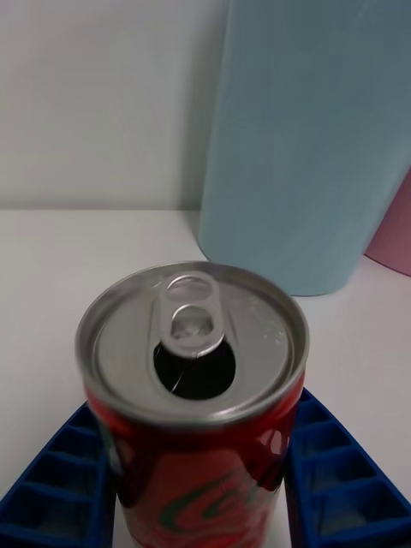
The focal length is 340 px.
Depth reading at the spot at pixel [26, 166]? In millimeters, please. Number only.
304

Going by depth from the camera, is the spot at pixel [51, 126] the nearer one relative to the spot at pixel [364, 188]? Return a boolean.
False

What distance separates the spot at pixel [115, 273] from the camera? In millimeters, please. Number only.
263

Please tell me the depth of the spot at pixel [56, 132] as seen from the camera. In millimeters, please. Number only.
293

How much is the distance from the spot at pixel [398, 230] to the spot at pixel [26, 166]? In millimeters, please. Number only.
348

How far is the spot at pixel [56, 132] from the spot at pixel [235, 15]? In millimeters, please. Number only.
175

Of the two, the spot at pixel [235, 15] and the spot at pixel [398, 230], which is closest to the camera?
spot at pixel [235, 15]

